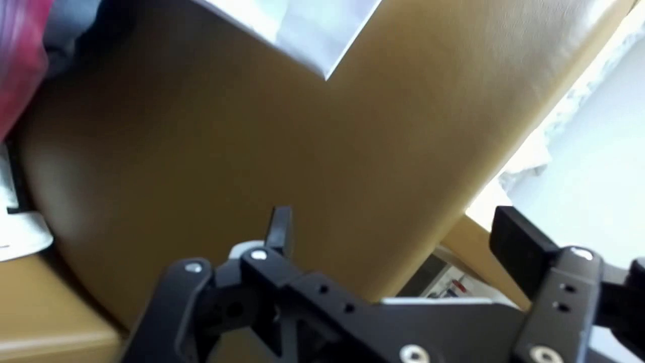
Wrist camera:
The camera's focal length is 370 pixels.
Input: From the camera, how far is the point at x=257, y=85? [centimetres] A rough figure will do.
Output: 33 cm
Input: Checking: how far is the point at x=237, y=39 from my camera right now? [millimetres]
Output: 331 mm
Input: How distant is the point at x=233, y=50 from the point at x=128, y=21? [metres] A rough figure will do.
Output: 0.11 m
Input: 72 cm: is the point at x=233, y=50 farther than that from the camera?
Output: no
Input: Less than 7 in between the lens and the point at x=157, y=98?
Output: no
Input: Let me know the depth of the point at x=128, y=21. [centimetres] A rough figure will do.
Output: 36 cm
